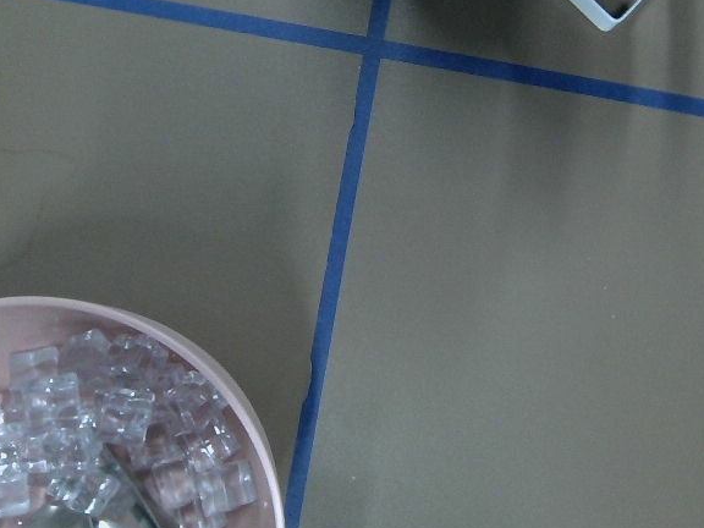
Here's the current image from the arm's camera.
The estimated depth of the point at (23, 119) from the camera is 32 cm.
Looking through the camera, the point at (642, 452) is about 33 cm away.
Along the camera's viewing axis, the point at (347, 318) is 33 cm out.
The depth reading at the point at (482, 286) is 32 cm.
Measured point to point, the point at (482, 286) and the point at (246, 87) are 18 cm apart.
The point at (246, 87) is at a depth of 32 cm.
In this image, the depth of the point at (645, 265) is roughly 32 cm.
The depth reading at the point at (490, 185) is 32 cm.
